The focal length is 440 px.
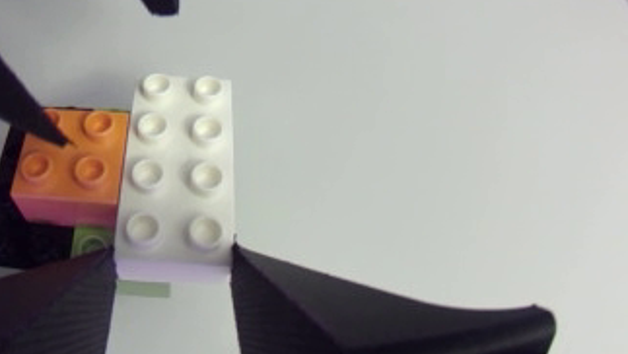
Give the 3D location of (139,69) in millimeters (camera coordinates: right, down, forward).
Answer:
(-85, -54, 202)

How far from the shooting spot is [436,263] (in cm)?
22.7

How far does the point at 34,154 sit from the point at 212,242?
58 mm

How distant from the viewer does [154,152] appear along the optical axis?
122mm

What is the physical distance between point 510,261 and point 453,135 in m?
0.082

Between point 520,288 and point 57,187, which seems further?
point 520,288

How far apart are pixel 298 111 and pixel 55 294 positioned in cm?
17.6

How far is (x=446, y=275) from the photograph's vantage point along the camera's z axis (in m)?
0.227

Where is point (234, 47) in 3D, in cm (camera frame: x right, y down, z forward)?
(-4.0, -6.8, 22.3)

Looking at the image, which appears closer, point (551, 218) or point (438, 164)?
point (438, 164)

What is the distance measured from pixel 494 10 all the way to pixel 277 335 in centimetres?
32.3

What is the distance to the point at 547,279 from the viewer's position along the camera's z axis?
253 millimetres

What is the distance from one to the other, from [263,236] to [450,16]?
0.203 m

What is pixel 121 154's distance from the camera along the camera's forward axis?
0.119 m

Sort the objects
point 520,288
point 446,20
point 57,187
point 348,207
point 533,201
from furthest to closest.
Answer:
point 446,20 → point 533,201 → point 520,288 → point 348,207 → point 57,187

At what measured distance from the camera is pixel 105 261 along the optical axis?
0.309ft

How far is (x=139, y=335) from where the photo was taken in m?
0.168

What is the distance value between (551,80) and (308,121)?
219mm

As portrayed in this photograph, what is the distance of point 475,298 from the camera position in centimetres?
23.0

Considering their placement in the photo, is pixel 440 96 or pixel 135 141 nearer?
pixel 135 141

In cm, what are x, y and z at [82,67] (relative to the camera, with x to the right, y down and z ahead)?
(-11.2, -5.5, 19.2)

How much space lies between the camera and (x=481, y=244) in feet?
0.789

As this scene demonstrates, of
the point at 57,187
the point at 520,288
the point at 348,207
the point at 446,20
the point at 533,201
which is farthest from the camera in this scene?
the point at 446,20
